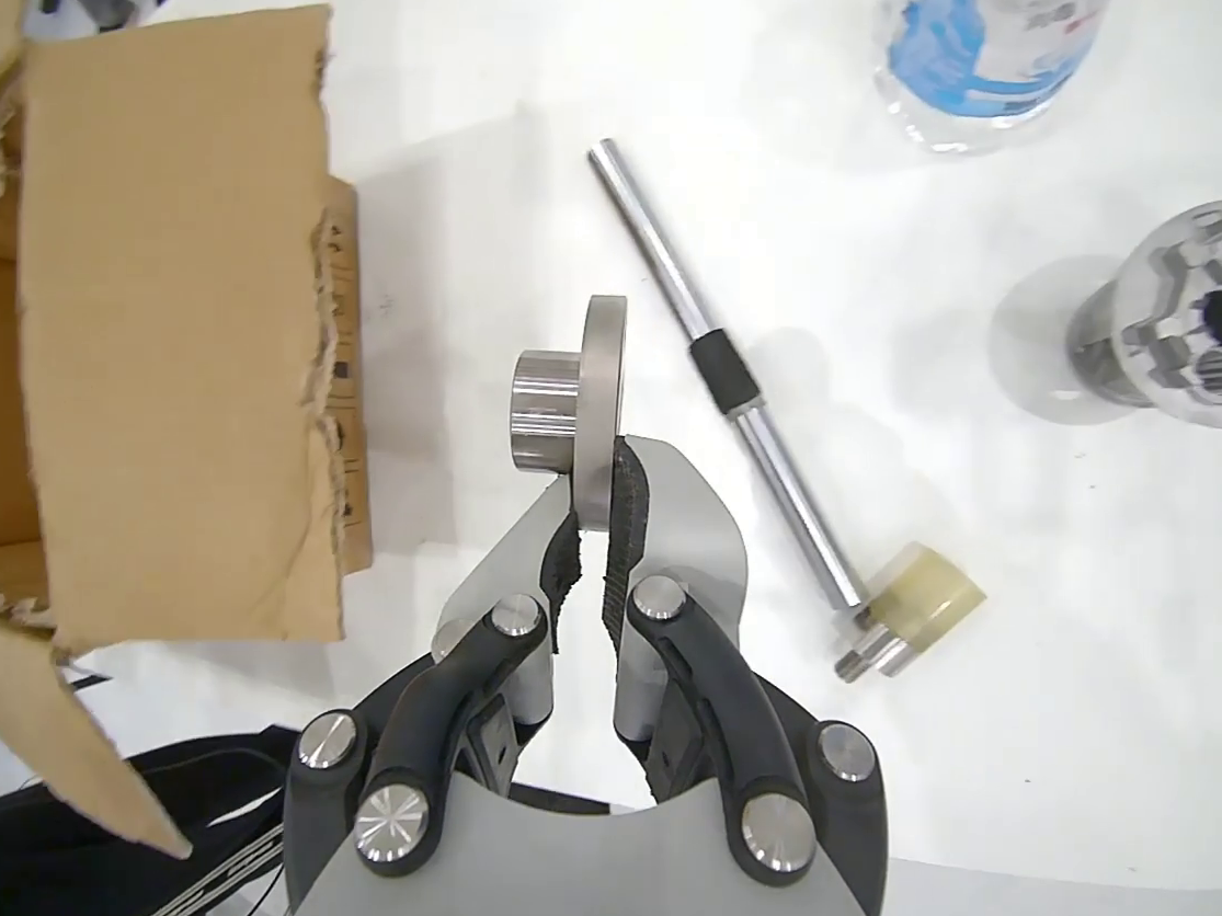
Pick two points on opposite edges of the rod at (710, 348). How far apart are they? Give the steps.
Actual size ≈ 23.5 cm
Endpoints: (596, 145), (857, 607)
Size in pixels = √((857 - 596)² + (607 - 145)²) = 531 px
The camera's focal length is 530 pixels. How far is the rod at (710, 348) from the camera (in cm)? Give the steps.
Depth = focal length · actual size / size in pixels = 530 · 23.5 / 531 = 23.5 cm
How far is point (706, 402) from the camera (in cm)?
23.9
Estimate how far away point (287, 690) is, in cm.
38.9
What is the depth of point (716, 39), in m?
0.222
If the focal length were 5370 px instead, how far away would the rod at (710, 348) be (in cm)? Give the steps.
Depth = focal length · actual size / size in pixels = 5370 · 23.5 / 531 = 237.7 cm
